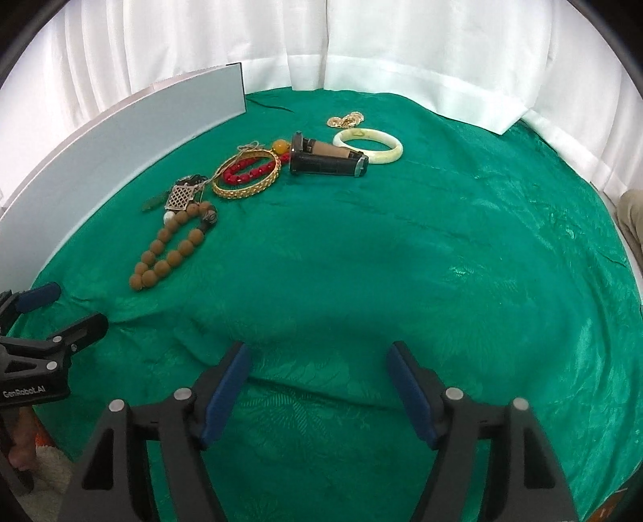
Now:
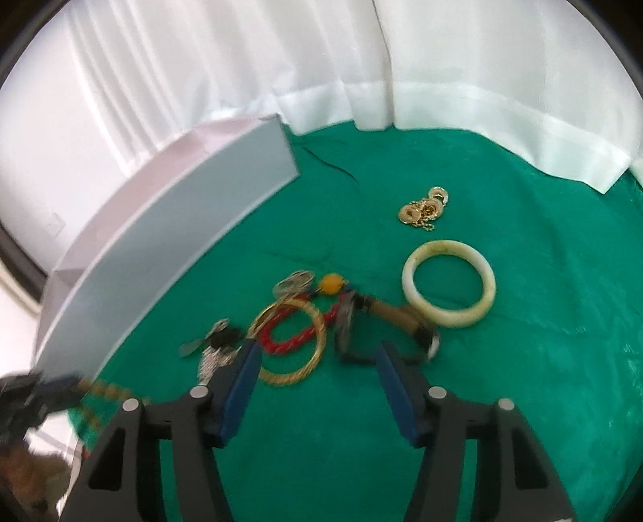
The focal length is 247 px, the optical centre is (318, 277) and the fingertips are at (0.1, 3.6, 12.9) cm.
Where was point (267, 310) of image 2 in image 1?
[230, 159]
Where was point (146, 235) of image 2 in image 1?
[117, 131]
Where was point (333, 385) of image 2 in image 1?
[287, 188]
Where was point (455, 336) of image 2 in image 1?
[374, 168]
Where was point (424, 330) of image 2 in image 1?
[353, 153]
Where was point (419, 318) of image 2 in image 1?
[348, 150]
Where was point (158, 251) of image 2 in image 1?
[129, 143]
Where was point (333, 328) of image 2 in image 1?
[284, 163]
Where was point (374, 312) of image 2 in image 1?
[316, 150]
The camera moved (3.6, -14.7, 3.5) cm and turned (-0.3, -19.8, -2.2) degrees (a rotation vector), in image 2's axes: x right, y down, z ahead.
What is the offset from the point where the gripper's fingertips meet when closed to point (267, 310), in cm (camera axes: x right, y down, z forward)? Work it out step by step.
Match in image 1: (230, 159)
Lens distortion: too large to triangulate
Depth by eye ≈ 19.4 cm
Right of the camera = (x − centre x) × depth / focal length = (267 − 318) × 19.4 / 247 = -4.0 cm
Down from the camera = (y − centre y) × depth / focal length = (310 − 277) × 19.4 / 247 = 2.6 cm
Offset = (right, down, depth) − fingertips = (-4.0, 2.6, 19.4) − (0.1, 3.6, 12.9) = (-4.1, -1.0, 6.5) cm
Between the fingers? no
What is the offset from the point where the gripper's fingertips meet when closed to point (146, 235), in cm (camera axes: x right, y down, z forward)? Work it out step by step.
Match in image 1: (117, 131)
Lens distortion: too large to triangulate
Depth by eye ≈ 21.2 cm
Right of the camera ≈ -18.2 cm
Down from the camera ≈ -4.4 cm
Offset = (right, down, depth) − fingertips = (-18.2, -4.4, 21.2) − (0.1, 3.6, 12.9) = (-18.3, -8.0, 8.3) cm
Between the fingers? no
